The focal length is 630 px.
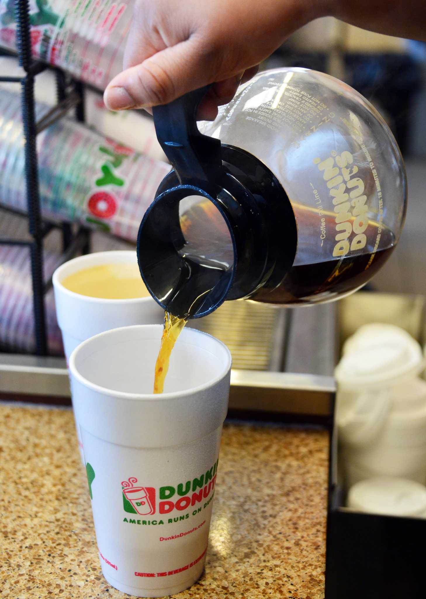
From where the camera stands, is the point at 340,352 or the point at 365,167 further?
the point at 340,352

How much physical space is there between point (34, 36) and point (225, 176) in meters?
0.41

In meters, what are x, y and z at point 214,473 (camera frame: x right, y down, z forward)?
(0.00, 0.14, 0.51)

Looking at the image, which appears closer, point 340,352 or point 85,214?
point 85,214

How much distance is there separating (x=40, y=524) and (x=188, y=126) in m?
0.41

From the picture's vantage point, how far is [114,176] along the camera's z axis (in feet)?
2.70

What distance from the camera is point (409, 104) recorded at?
363 centimetres

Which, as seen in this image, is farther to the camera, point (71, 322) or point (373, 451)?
point (373, 451)

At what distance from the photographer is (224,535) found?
1.96 ft

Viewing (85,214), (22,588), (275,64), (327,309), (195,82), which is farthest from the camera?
(275,64)

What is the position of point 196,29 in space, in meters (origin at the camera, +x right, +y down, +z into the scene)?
(-0.01, -0.18, 0.41)

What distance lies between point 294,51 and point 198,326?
1.56m

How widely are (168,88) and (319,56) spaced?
207cm

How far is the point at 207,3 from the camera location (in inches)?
16.3

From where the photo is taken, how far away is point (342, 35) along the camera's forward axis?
227 centimetres

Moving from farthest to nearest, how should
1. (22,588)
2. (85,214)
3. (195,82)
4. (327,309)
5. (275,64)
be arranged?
(275,64), (327,309), (85,214), (22,588), (195,82)

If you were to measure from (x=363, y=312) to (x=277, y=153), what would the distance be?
2.62 feet

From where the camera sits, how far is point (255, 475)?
69 cm

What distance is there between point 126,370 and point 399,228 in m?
0.30

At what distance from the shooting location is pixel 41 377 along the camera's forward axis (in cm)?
79

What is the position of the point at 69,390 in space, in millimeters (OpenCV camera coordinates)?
(-177, 112, 778)

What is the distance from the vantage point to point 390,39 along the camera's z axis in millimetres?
3307

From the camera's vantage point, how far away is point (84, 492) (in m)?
0.65
